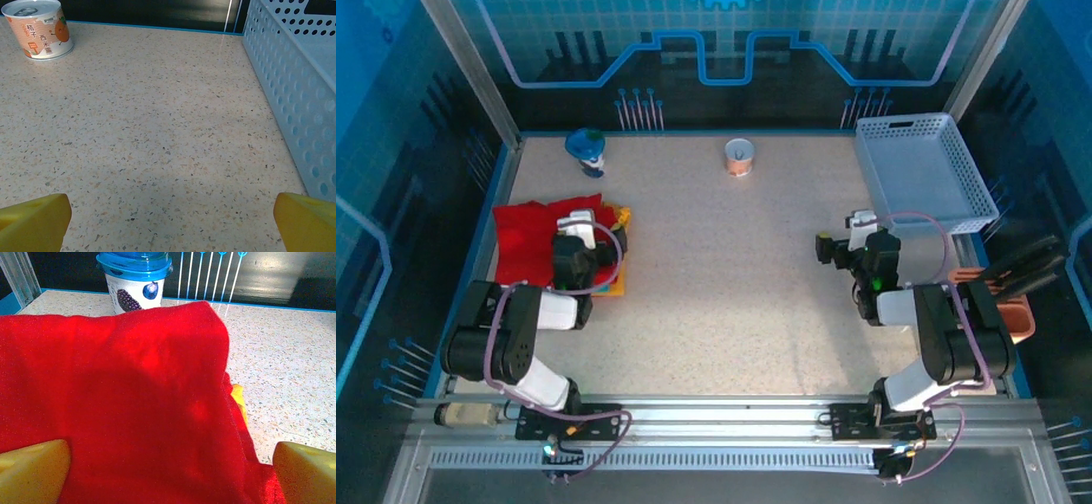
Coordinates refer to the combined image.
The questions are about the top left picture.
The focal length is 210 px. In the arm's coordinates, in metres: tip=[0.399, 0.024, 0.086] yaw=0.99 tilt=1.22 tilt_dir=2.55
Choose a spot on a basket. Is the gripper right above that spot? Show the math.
Basket: pixel (294, 79)
Where the gripper would land: (167, 247)
Offset right in the picture ≈ 0.115 m
Offset up in the picture ≈ 0.124 m
Picture right, in the arm's axes = (cos(yaw), sin(yaw)) = (cos(0.99), sin(0.99)) = (0.549, 0.836)
Picture up, in the arm's axes = (-sin(yaw), cos(yaw)) = (-0.836, 0.549)
Move = offset right * picture right + offset up * picture up = 0.115 * (0.549, 0.836) + 0.124 * (-0.836, 0.549) = (-0.041, 0.164) m
Goal = tip + move = (0.399, 0.024) + (-0.041, 0.164) = (0.358, 0.188) m
Length of the move = sqrt((-0.041)^2 + 0.164^2) = 0.169 m
Lined up (within 0.02 m)? 0.169 >= 0.02, so no
